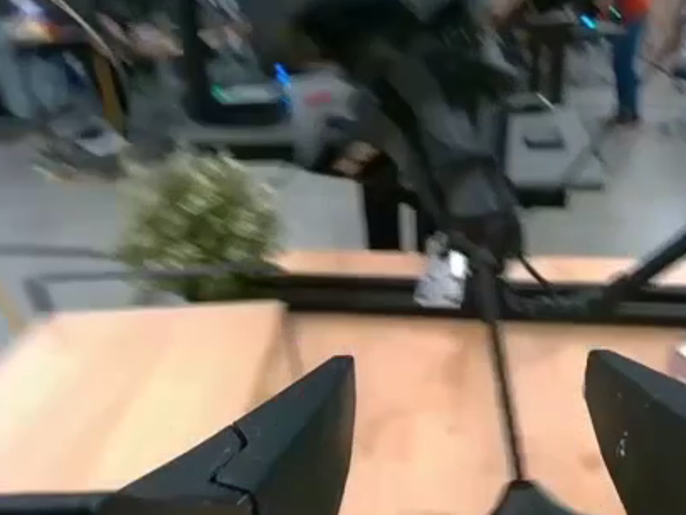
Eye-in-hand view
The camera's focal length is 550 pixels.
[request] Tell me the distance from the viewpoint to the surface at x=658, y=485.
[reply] Its depth is about 2.9 inches.
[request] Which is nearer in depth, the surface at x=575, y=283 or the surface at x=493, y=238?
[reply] The surface at x=493, y=238.
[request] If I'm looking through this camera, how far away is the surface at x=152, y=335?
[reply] I'd say 17.1 inches.
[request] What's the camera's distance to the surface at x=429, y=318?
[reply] Around 26.6 inches.
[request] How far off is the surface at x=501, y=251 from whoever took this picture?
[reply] Around 9.7 inches.
